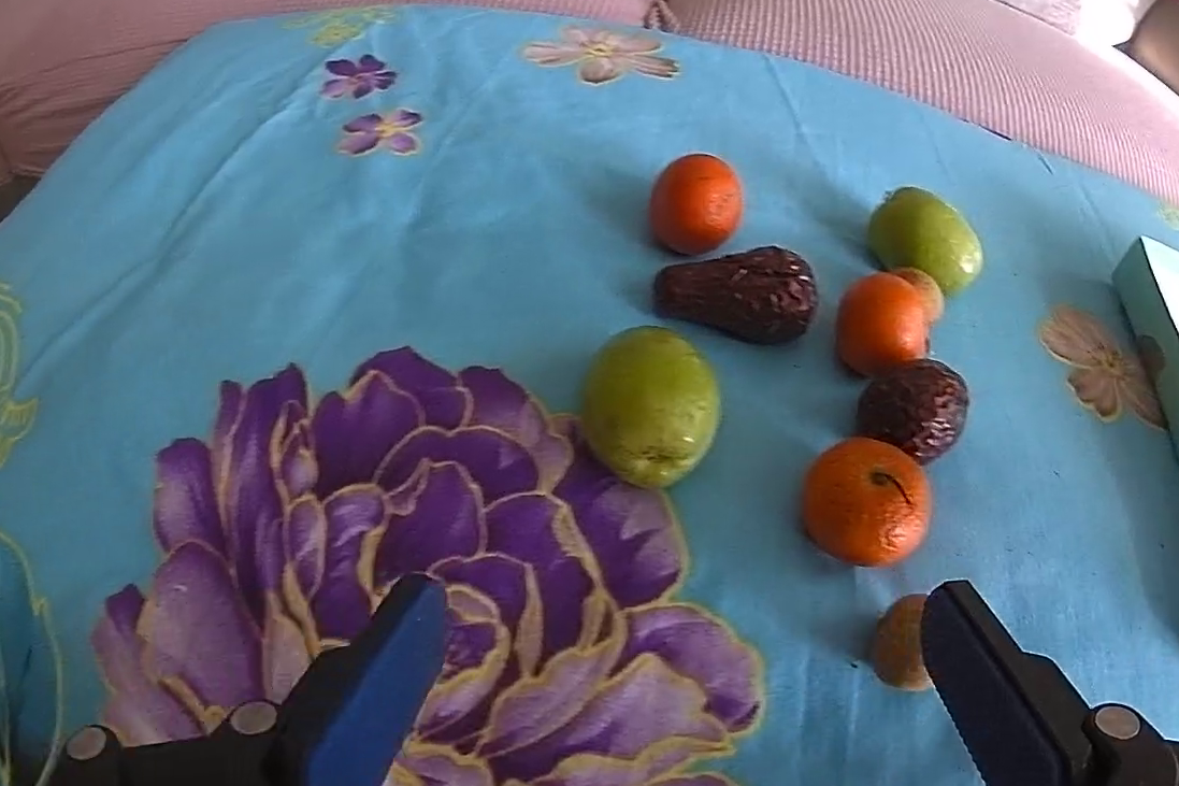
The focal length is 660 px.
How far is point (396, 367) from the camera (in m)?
0.190
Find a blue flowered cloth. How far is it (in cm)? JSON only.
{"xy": [271, 355], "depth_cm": 18.1}
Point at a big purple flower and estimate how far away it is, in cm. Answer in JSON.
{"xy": [546, 783], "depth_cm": 12.9}
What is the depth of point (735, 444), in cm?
19.8
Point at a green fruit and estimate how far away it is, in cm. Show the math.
Pixel: (653, 403)
Opposite edges: (597, 353), (701, 457)
Apparent size = √((701 − 597)² + (457 − 353)²) = 147 px
Physical size ≈ 3.9 cm
Distance = focal length × physical size / apparent size = 660 × 3.9 / 147 = 17.5 cm
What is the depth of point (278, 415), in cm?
16.9
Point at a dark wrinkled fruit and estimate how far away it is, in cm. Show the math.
Pixel: (761, 297)
Opposite edges: (653, 295), (817, 295)
Apparent size = 817 − 653 = 164 px
Physical size ≈ 5.5 cm
Distance = focal length × physical size / apparent size = 660 × 5.5 / 164 = 22.1 cm
